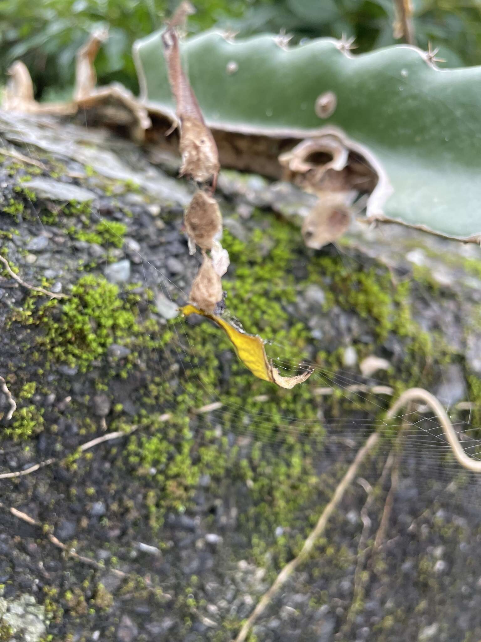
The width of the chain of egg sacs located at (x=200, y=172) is 1.0 cm.
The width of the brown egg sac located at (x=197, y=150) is 0.9 cm.
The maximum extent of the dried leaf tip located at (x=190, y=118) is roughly 4.5 cm.
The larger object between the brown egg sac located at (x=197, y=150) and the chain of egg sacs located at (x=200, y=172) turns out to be the chain of egg sacs.
